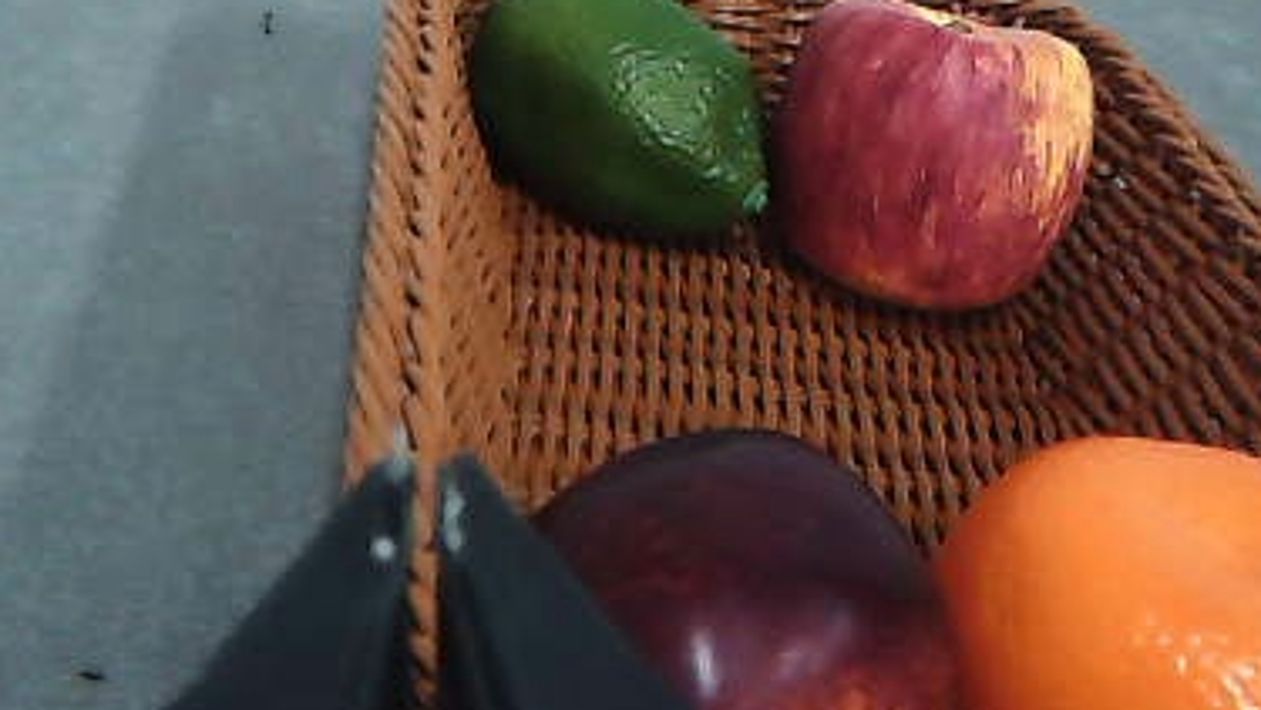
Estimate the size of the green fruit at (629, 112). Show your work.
Actual size ≈ 7.9 cm
Edges: (485, 23), (765, 196)
Size in the image = √((765 - 485)² + (196 - 23)²) = 329 px
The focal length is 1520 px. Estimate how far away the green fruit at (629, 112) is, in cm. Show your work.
Depth = focal length · actual size / size in the image = 1520 · 7.9 / 329 = 36.5 cm
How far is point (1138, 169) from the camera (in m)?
0.368
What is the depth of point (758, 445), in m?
0.231
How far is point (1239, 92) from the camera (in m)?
0.554
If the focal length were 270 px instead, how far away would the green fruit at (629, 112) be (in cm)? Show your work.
Depth = focal length · actual size / size in the image = 270 · 7.9 / 329 = 6.5 cm
